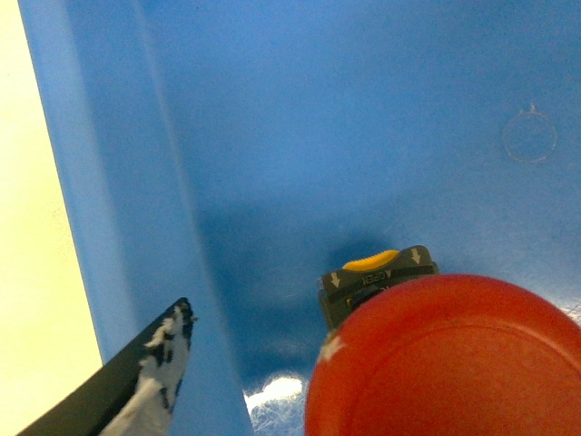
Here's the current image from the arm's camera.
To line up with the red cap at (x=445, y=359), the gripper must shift right.
